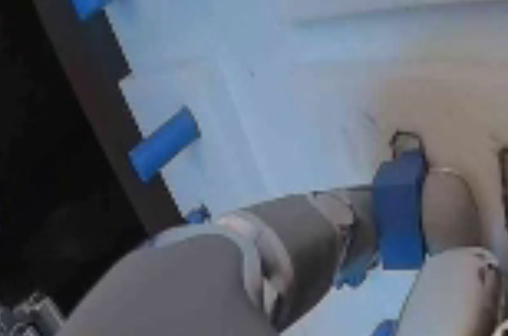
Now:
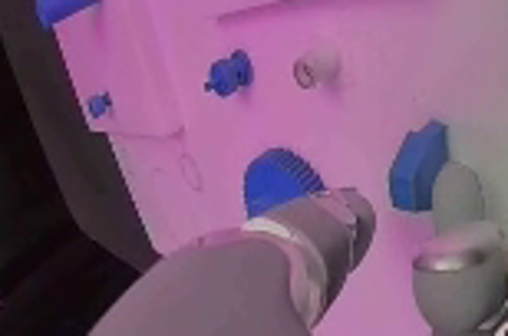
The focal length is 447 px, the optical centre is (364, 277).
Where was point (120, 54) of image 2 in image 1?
[221, 186]
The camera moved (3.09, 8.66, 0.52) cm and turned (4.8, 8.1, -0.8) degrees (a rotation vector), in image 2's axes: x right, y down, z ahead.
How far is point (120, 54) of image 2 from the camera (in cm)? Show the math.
Same point in image 1: (221, 186)
Lens distortion: too large to triangulate
Estimated depth ~ 24.8 cm
